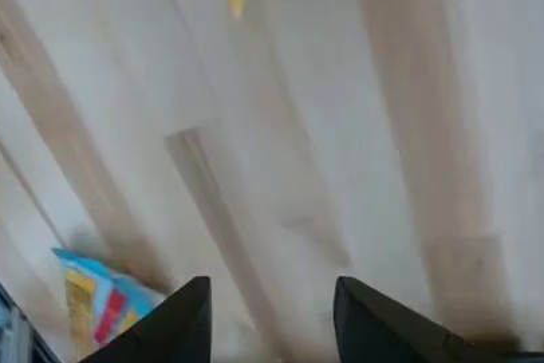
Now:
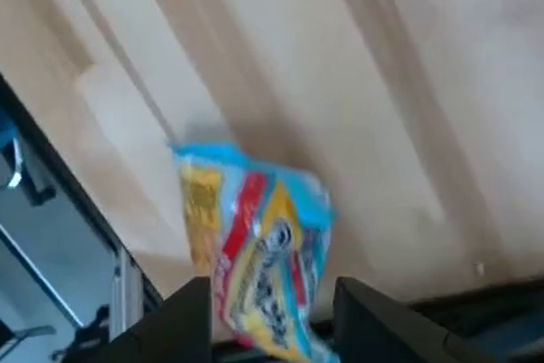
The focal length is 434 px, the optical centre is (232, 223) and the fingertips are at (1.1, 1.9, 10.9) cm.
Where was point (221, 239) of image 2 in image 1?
[93, 328]
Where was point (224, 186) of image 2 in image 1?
[97, 291]
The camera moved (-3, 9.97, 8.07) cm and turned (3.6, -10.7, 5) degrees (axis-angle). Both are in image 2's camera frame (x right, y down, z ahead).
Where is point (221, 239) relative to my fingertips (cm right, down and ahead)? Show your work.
Same point in image 1: (93, 328)
Lens distortion: small
Without the rotation = (93, 328) rotated by (-3.6, 10.7, -5) degrees = (187, 361)
Parallax in y = 361 - 239 = 122 px
Pixels from centre = 361 - 223 = 138 px
Depth = (focal length × move down - pixels from centre × move ahead) / parallax = (434 × 9.97 - 138 × 8.07) / 122 = (4326.98 - 1113.66) / 122 = 3213.32 / 122 = 26.3 cm
Right of the camera = (x - centre x) × depth / focal length = (221 - 232) × 26.3 / 434 = -0.7 cm
Down from the camera = (y - centre y) × depth / focal length = (239 - 223) × 26.3 / 434 = 1.0 cm
Offset = (right, down, depth) - fingertips = (-0.7, 1.0, 26.3) - (1.1, 1.9, 10.9) = (-1.8, -0.9, 15.4) cm
Between the fingers? no
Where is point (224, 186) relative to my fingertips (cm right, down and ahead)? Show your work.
Same point in image 1: (97, 291)
Lens distortion: small
Without the rotation = (97, 291) rotated by (-3.6, 10.7, -5) degrees = (188, 324)
Parallax in y = 324 - 186 = 138 px
Pixels from centre = 324 - 223 = 101 px
Depth = (focal length × move down - pixels from centre × move ahead) / parallax = (434 × 9.97 - 101 × 8.07) / 138 = (4326.98 - 815.07) / 138 = 3511.91 / 138 = 25.4 cm
Right of the camera = (x - centre x) × depth / focal length = (224 - 232) × 25.4 / 434 = -0.5 cm
Down from the camera = (y - centre y) × depth / focal length = (186 - 223) × 25.4 / 434 = -2.2 cm
Offset = (right, down, depth) - fingertips = (-0.5, -2.2, 25.4) - (1.1, 1.9, 10.9) = (-1.6, -4.1, 14.5) cm
Between the fingers? no
